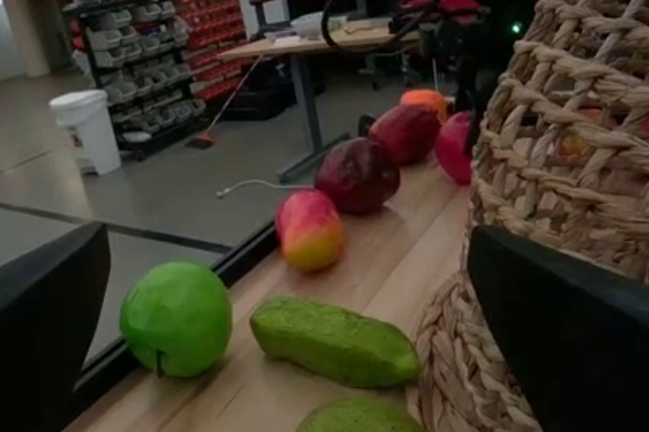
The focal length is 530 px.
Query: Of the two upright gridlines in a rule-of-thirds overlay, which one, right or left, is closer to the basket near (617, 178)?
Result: Right
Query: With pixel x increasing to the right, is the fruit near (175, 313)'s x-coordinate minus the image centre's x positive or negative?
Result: Negative
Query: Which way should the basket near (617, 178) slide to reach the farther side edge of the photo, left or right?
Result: Left
